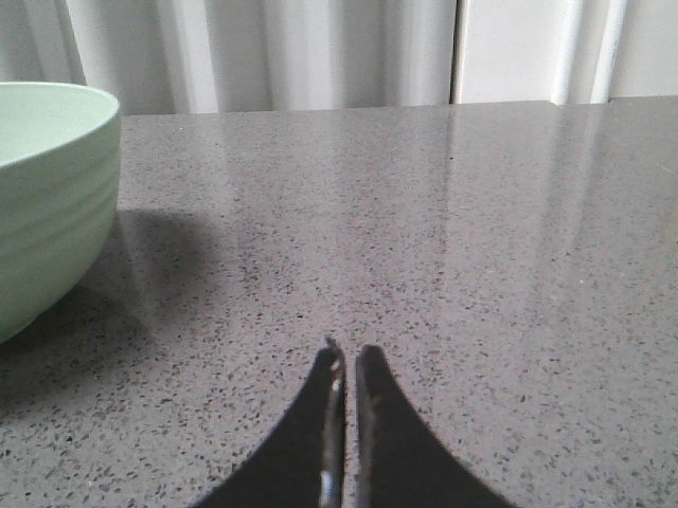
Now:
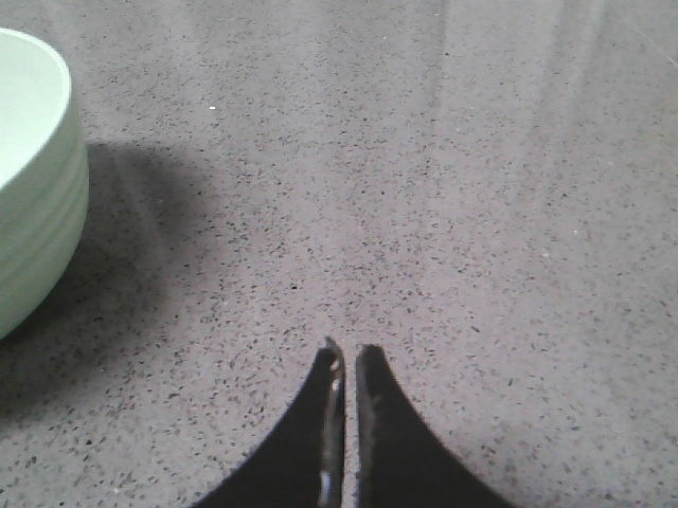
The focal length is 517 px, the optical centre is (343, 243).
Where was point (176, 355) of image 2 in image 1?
[174, 367]
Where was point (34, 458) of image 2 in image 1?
[8, 451]
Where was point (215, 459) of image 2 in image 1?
[202, 458]
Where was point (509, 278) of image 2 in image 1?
[516, 315]
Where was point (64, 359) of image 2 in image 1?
[59, 367]
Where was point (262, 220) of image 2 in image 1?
[273, 266]
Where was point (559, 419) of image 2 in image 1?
[578, 432]
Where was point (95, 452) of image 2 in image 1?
[75, 448]
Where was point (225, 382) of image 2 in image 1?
[221, 391]
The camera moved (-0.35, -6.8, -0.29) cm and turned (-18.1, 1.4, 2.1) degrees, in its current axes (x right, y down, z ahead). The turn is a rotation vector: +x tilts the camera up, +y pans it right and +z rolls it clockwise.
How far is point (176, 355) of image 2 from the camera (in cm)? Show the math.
Same point in image 1: (174, 367)
Lens distortion: small
Without the rotation = (174, 367) rotated by (18.1, -1.4, -2.1) degrees = (166, 208)
Disparity in y = 208 - 355 = -147 px
Pixels from centre = 208 - 243 = -35 px
Depth = (focal length * move down - pixels from centre * move ahead) / disparity = (517 * (-6.8) - (-35) * (-0.29)) / (-147) = (-3515.6 - 10.15) / (-147) = -3525.75 / (-147) = 24.0 cm
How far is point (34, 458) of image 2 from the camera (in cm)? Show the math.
Same point in image 1: (8, 451)
Lens distortion: small
Without the rotation = (8, 451) rotated by (18.1, -1.4, -2.1) degrees = (20, 291)
Disparity in y = 291 - 458 = -167 px
Pixels from centre = 291 - 243 = 48 px
Depth = (focal length * move down - pixels from centre * move ahead) / disparity = (517 * (-6.8) - 48 * (-0.29)) / (-167) = (-3515.6 - (-13.92)) / (-167) = -3501.68 / (-167) = 21.0 cm
